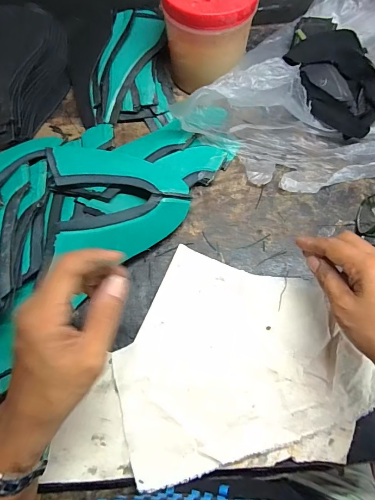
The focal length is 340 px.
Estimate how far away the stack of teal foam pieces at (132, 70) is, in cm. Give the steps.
Edges: (151, 10), (151, 131)
Real span: about 18.0 cm
Span in pixels = 131 - 10 = 121 px
Distance from the camera = focal length * real span / span in pixels = 340 * 18.0 / 121 = 50.6 cm
